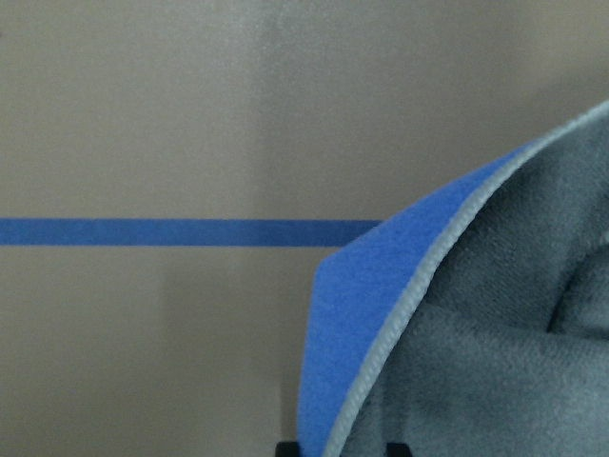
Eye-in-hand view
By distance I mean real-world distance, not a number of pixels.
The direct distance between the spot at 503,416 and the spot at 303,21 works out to 0.153 meters.
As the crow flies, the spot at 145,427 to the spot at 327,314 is 0.087 meters.
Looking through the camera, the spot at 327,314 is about 0.144 meters away.
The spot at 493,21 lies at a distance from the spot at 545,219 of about 0.076 meters.
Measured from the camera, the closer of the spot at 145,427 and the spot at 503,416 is the spot at 503,416.
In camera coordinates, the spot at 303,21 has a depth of 0.163 meters.
